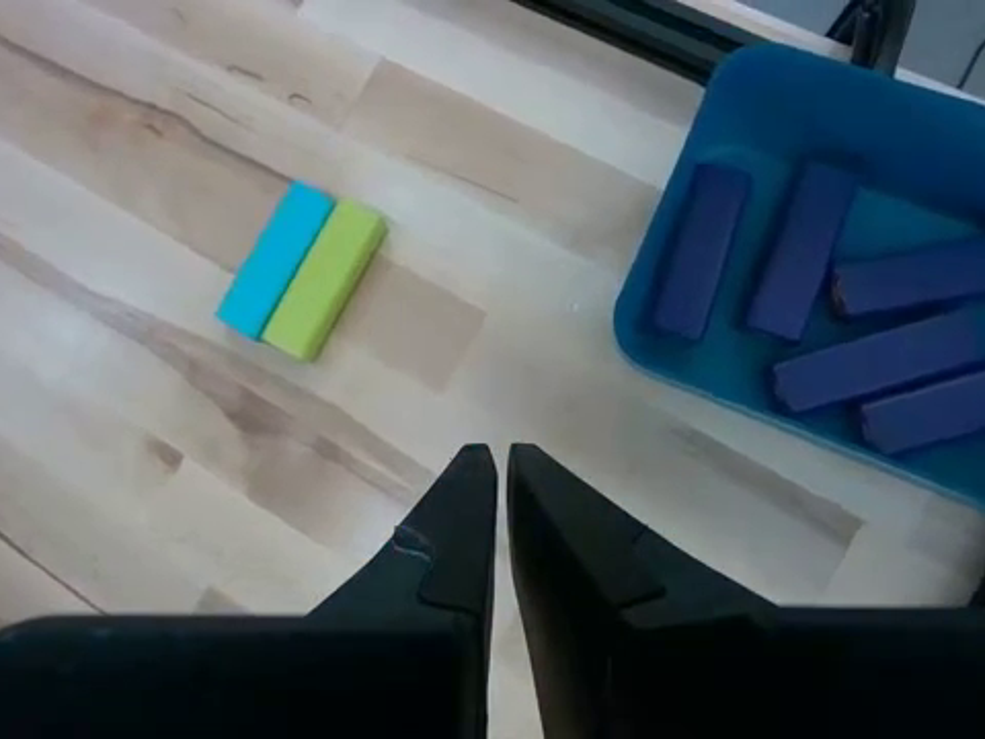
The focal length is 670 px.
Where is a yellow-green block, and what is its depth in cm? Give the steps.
Location: (312, 304)
Opposite edges: (285, 350), (366, 207)
Size in the image = √((366 − 285)² + (350 − 207)²) = 164 px
Real size ≈ 7.6 cm
Distance from the camera = focal length × real size ÷ size in the image = 670 × 7.6 ÷ 164 = 31.0 cm
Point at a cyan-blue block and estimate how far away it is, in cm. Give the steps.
Location: (267, 274)
Opposite edges: (234, 329), (314, 188)
Size in the image = √((314 − 234)² + (329 − 188)²) = 162 px
Real size ≈ 7.6 cm
Distance from the camera = focal length × real size ÷ size in the image = 670 × 7.6 ÷ 162 = 31.4 cm
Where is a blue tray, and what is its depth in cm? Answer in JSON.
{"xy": [969, 171], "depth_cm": 25.2}
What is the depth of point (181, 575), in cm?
31.9
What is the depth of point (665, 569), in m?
0.067
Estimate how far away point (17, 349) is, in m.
0.347
